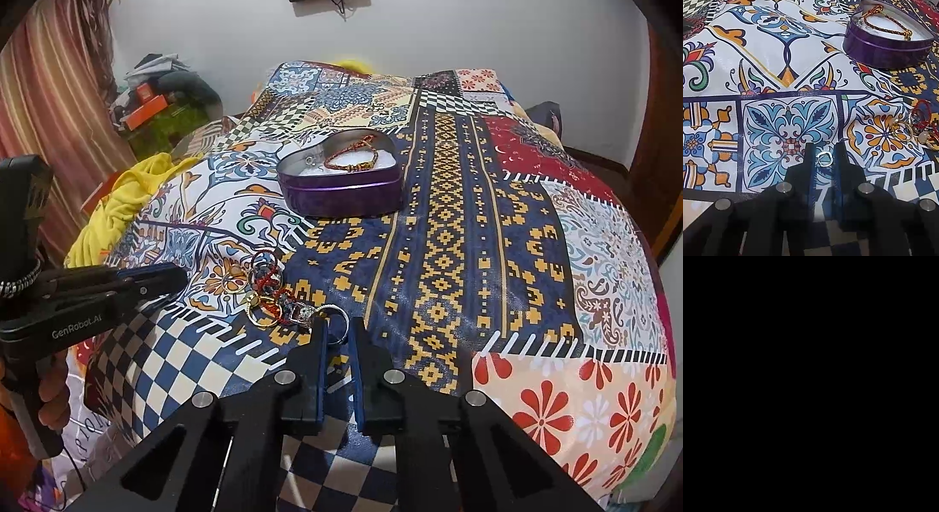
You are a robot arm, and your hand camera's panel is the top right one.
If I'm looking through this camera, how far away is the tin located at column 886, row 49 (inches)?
6.4 in

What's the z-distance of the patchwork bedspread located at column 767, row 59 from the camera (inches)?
5.3 in

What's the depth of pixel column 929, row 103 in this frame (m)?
0.159 m

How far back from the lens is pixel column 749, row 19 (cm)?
15.9 cm

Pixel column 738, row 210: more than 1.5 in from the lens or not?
Yes

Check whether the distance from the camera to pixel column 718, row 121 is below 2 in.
No

